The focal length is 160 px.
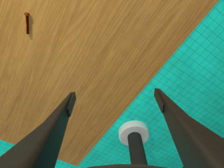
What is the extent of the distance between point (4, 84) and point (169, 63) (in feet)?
1.339

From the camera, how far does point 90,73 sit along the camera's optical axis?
0.397 m

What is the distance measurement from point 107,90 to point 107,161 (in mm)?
295

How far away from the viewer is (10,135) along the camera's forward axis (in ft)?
1.620

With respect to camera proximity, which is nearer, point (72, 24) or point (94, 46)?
point (72, 24)

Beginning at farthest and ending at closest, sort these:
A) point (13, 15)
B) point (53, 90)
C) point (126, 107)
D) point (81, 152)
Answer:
point (81, 152) > point (126, 107) > point (53, 90) > point (13, 15)

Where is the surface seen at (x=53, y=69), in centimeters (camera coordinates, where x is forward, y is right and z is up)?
(38.9, -13.9, 3.5)

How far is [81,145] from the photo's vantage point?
525mm

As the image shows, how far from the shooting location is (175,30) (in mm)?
351

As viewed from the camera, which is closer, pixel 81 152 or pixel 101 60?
pixel 101 60

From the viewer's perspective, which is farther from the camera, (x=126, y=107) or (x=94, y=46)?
(x=126, y=107)

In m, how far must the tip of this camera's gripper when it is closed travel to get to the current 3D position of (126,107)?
0.309

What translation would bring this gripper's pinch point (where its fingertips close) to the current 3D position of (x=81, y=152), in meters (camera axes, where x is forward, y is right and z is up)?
(0.394, -0.103, -0.219)

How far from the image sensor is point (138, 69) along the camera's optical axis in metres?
0.395

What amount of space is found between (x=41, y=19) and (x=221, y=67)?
1.397 feet

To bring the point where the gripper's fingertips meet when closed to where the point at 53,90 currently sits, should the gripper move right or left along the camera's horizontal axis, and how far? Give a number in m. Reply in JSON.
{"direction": "left", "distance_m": 0.153}

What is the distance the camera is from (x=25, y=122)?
1.539ft

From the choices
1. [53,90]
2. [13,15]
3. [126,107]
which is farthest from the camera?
[126,107]

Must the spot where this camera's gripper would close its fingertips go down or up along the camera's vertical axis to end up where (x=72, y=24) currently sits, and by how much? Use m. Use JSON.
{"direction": "up", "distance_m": 0.132}

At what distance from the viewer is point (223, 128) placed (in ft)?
1.655

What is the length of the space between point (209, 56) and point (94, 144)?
408 mm

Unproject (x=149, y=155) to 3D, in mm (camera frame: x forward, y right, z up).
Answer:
(561, 128, -247)

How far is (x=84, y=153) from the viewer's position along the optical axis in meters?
0.544

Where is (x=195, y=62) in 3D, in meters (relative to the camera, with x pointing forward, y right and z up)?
(0.390, 0.199, 0.051)

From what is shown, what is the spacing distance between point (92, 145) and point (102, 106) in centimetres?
16.2

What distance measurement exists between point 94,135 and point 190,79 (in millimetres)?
314

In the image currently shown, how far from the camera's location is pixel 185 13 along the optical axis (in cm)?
33.4
